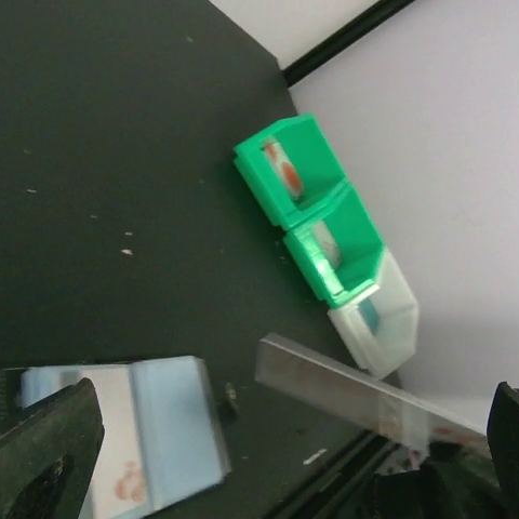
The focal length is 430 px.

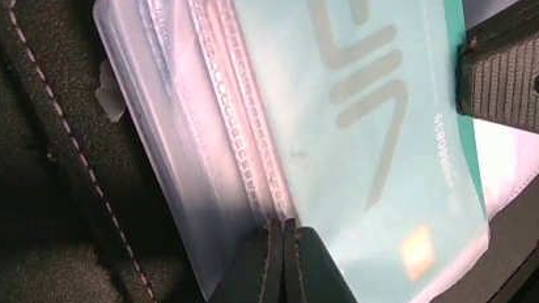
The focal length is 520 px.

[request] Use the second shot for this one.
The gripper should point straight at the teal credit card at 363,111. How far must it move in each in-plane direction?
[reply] 0.016 m right, 0.021 m up
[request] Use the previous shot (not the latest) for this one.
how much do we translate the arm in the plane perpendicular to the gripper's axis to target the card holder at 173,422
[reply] 0.087 m left, 0.159 m down
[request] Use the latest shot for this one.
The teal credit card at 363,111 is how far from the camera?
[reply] 0.102 m
